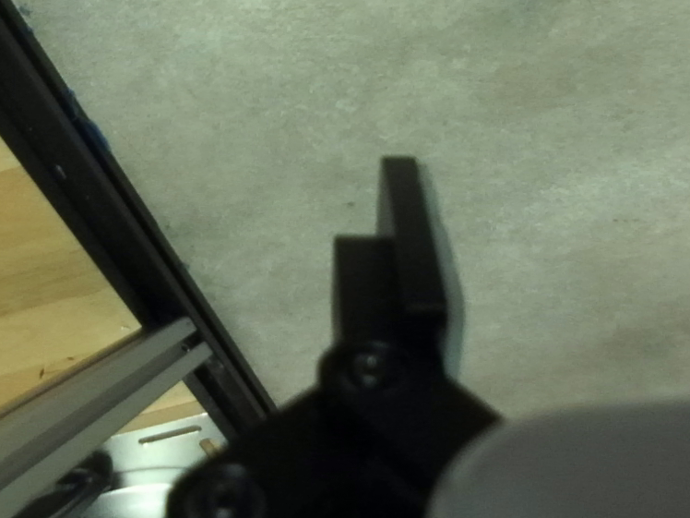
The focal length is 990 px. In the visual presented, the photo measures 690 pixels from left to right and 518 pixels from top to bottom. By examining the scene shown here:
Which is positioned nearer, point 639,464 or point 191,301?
point 639,464

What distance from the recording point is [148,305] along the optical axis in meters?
0.37

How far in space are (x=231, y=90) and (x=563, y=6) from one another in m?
0.11

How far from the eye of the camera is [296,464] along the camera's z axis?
104mm

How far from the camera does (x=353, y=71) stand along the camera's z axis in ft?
1.05

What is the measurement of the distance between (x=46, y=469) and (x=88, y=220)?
111mm

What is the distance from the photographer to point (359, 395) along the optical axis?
106mm

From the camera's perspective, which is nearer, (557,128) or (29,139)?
(29,139)

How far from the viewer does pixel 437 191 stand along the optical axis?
1.201ft

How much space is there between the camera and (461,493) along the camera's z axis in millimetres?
79

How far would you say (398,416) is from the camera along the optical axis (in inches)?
4.04

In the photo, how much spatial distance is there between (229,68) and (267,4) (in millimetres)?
28

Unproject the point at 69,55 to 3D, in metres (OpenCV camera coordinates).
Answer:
(-0.087, -0.064, 0.302)

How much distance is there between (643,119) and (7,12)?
0.22 m

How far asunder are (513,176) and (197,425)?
0.633 ft

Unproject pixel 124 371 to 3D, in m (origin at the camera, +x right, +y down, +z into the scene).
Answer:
(-0.068, 0.034, 0.302)

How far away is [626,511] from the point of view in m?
0.08

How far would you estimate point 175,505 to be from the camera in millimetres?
97

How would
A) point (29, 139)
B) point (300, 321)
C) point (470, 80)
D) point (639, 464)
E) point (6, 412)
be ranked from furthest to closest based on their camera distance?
point (300, 321) > point (470, 80) > point (29, 139) > point (6, 412) > point (639, 464)

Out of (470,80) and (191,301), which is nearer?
(470,80)

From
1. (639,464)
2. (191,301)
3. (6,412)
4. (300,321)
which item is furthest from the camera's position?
(300,321)

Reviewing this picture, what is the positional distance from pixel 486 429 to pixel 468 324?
34.0cm

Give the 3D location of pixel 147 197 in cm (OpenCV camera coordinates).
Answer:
(-7.2, -2.2, 35.2)
